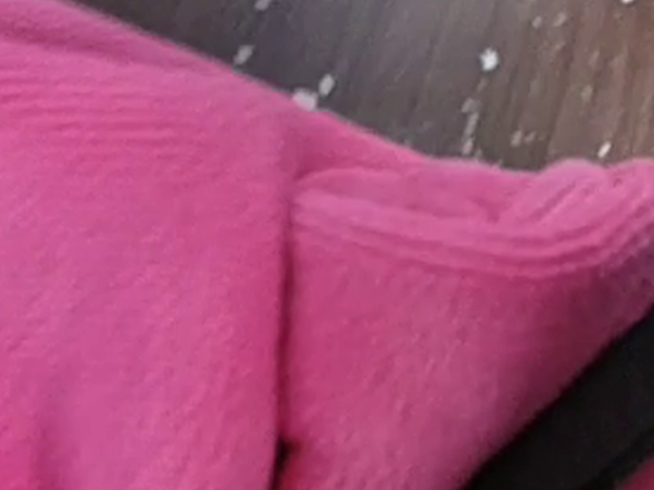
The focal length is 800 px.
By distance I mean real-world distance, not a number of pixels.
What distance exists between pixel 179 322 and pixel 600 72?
0.126 metres

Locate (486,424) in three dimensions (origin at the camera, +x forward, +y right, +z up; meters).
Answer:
(0.074, 0.015, -0.017)

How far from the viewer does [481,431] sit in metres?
0.074

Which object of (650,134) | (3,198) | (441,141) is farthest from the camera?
(650,134)

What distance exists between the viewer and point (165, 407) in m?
0.070

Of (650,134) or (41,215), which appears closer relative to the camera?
(41,215)

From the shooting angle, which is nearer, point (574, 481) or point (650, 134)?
point (574, 481)

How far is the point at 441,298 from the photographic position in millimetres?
70

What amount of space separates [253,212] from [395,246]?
14 mm

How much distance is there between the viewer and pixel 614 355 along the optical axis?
0.235 feet

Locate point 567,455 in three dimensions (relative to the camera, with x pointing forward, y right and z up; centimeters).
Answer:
(7.3, 2.3, -2.0)

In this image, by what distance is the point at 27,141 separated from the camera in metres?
0.071

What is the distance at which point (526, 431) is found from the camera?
0.250 feet

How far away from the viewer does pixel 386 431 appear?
0.236 feet

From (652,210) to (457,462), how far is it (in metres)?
0.031

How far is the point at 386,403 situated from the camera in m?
0.072

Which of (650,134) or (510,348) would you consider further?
(650,134)

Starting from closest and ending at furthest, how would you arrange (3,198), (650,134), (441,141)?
(3,198)
(441,141)
(650,134)

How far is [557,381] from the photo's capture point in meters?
0.074

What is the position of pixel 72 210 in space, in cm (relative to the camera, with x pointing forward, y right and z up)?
(7.1, -2.3, 0.4)

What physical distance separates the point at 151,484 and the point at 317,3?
7.9cm

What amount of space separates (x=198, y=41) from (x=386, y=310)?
0.054 metres
